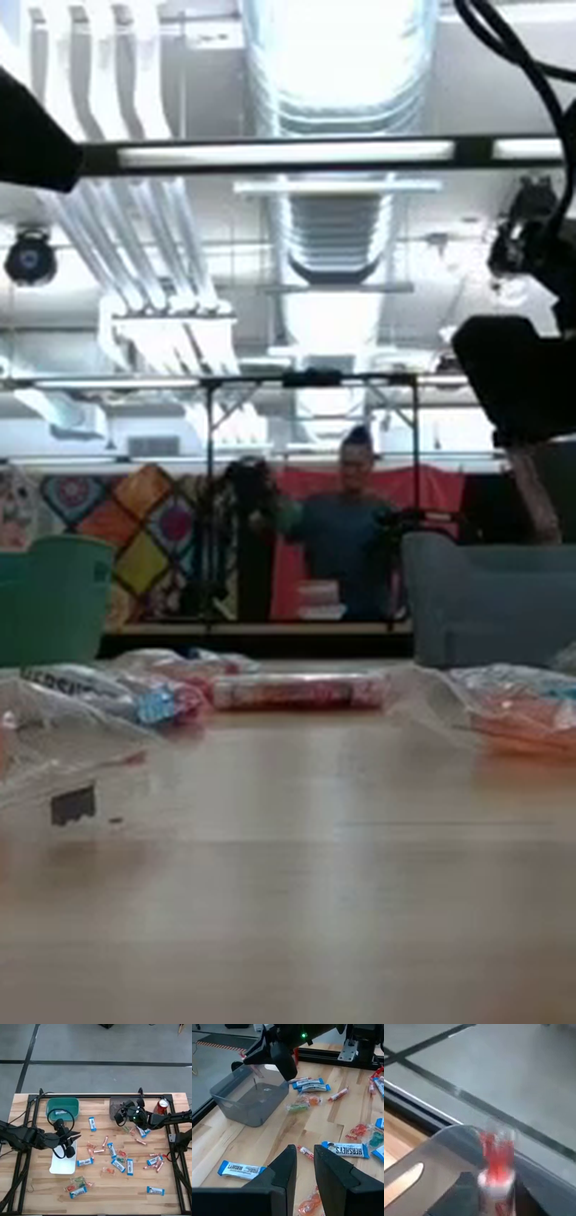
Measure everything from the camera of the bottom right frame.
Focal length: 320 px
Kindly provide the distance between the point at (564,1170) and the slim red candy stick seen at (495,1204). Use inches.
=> About 60.3 inches apart.
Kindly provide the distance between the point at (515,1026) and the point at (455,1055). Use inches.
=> About 31.2 inches apart.
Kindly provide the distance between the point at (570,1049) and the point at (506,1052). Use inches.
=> About 23.6 inches apart.
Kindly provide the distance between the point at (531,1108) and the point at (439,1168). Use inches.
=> About 67.3 inches apart.
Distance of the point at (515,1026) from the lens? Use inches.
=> 107.1 inches from the camera.
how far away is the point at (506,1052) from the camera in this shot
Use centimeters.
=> 235.1 centimeters.
